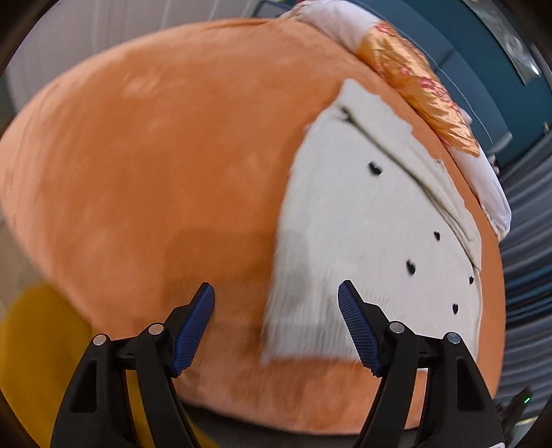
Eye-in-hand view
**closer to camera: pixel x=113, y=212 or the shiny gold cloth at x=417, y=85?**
Pixel x=113, y=212

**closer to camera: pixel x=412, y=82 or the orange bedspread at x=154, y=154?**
The orange bedspread at x=154, y=154

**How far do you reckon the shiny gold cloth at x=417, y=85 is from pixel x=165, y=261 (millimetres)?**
Approx. 1017 mm

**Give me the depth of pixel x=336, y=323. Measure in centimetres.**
Approx. 14.1 cm

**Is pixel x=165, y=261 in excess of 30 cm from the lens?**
No

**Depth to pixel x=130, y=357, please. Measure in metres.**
Approx. 0.055 m

